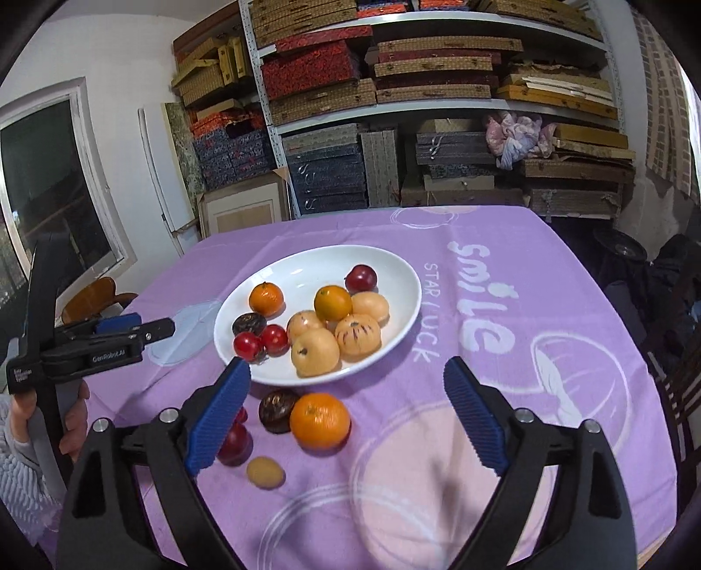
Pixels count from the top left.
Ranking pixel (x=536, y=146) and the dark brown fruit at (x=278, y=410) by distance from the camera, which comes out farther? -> pixel (x=536, y=146)
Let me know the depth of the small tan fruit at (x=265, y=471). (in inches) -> 6.4 in
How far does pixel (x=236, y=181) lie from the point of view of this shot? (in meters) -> 1.327 m
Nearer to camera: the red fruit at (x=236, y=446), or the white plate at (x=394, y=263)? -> the red fruit
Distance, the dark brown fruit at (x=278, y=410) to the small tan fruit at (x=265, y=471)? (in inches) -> 2.2 in
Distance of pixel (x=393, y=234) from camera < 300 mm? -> no
